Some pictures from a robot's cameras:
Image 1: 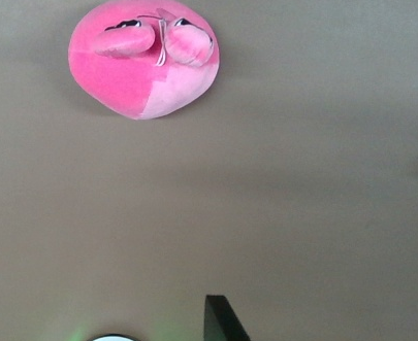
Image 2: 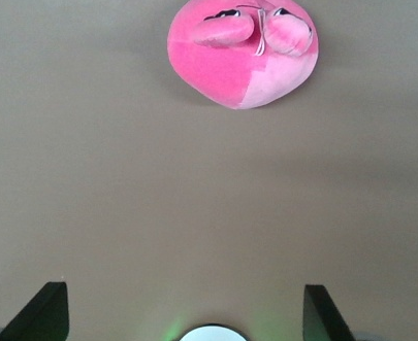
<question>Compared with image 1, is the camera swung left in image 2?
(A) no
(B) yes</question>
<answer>(B) yes</answer>
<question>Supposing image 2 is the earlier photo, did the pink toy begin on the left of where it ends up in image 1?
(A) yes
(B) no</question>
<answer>(B) no</answer>
